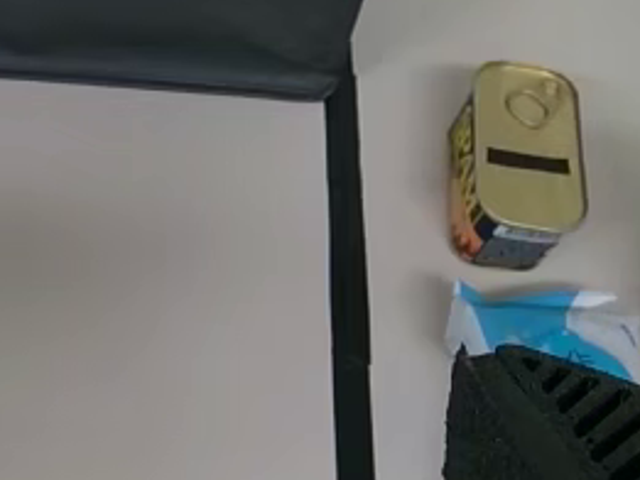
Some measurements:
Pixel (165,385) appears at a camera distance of 450mm.
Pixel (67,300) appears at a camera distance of 462mm.
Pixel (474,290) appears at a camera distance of 474mm.
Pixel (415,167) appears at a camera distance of 541mm.
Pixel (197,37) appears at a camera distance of 509mm.
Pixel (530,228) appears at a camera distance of 479mm.
